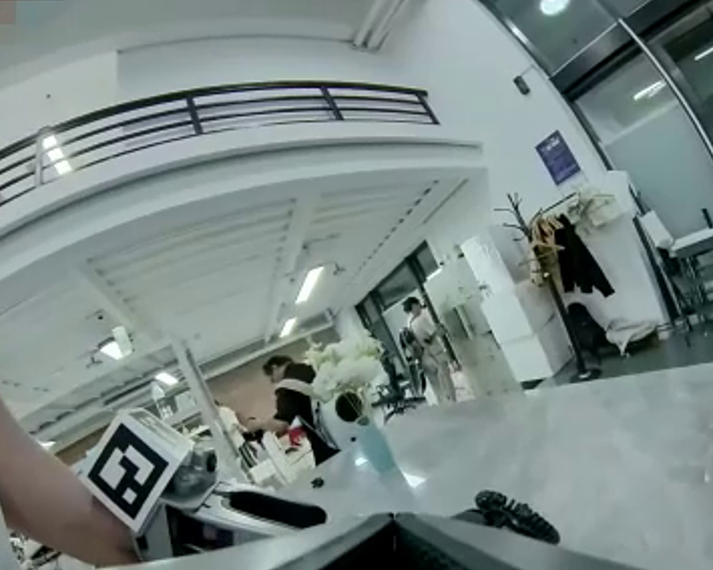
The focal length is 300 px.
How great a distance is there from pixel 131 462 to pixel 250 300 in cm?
403.2

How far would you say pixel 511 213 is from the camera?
2852 millimetres

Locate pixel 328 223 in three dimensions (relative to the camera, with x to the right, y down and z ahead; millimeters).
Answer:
(-301, -652, 3309)

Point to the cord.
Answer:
(517, 516)

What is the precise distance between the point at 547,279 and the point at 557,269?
142mm

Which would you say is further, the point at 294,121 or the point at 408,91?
the point at 408,91

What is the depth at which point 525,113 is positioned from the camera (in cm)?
255.5

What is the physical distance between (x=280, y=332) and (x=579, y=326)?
3676mm

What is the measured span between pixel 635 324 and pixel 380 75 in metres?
3.660

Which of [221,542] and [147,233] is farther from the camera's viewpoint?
[147,233]

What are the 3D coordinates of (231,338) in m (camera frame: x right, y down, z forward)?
(-1.719, 0.678, 4.056)

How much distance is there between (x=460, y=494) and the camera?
334 mm

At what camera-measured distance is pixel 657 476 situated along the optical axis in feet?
0.563

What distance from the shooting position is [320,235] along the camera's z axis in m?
3.469

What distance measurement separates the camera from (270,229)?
9.398ft

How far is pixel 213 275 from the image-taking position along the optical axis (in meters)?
3.050

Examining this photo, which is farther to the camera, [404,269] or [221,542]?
[404,269]

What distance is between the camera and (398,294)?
13.673 feet
